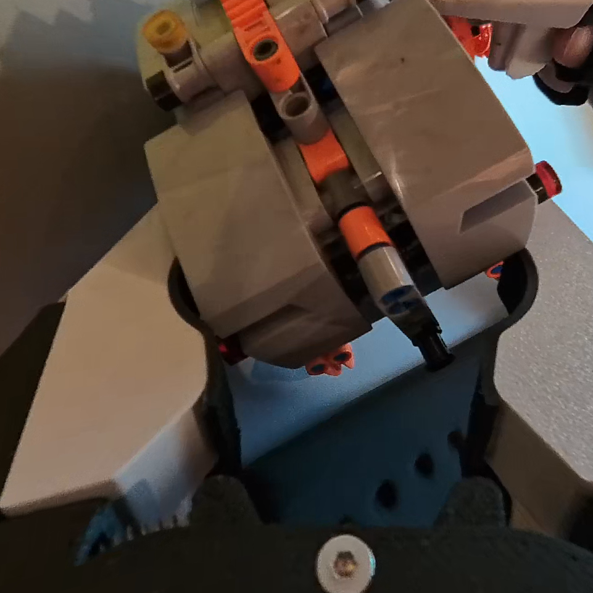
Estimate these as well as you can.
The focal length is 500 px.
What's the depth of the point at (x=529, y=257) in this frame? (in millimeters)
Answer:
Roughly 93 mm.
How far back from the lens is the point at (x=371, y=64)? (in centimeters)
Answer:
About 8.5 cm.
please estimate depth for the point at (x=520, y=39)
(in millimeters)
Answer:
I'd estimate 167 mm.
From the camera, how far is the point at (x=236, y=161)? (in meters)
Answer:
The depth is 0.092 m.
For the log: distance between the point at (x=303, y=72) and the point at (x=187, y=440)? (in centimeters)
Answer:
Best guess: 6.9 cm.
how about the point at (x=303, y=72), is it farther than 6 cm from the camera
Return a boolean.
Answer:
true
